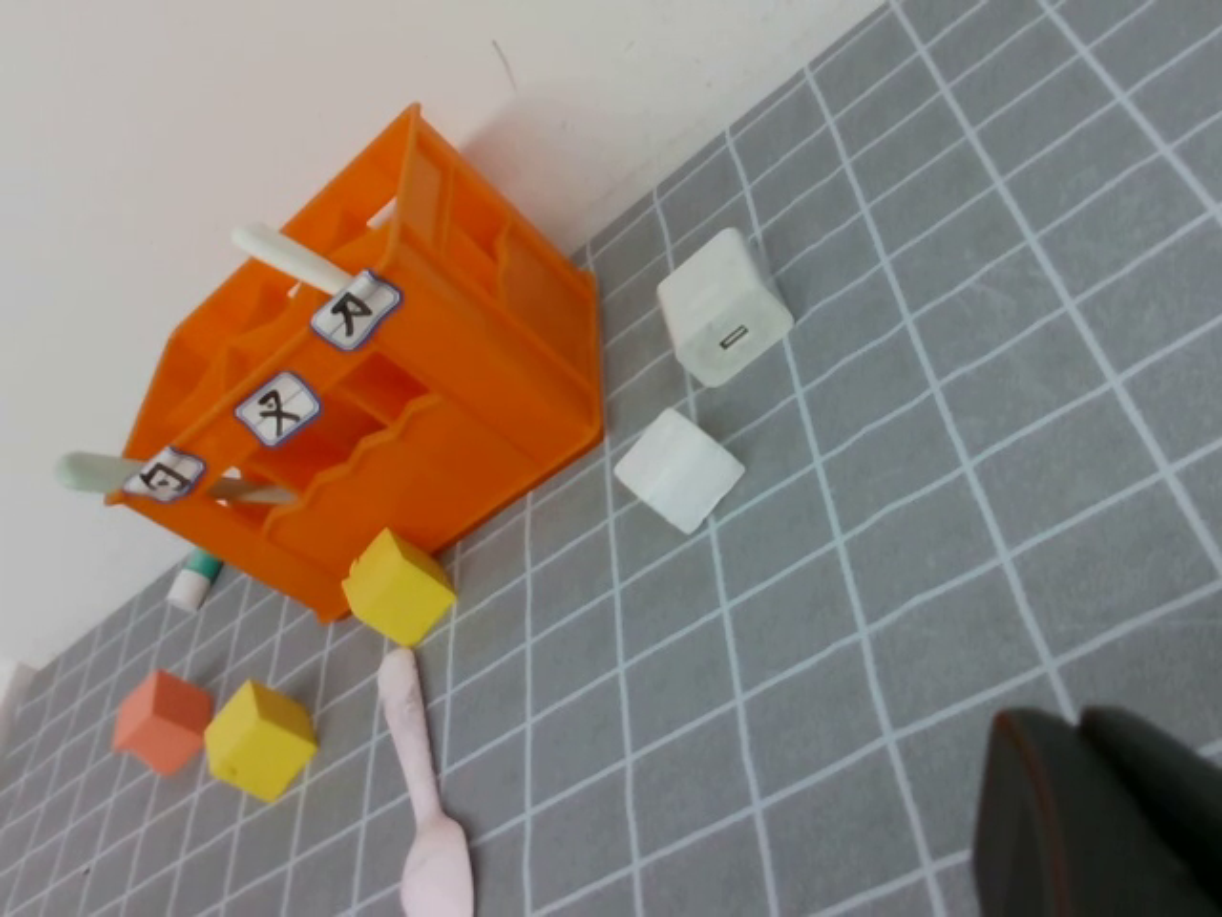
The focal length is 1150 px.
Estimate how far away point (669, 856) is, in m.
0.373
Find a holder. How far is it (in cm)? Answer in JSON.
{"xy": [476, 381], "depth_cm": 51.0}
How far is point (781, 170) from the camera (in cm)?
57.2
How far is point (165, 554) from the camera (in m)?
0.795
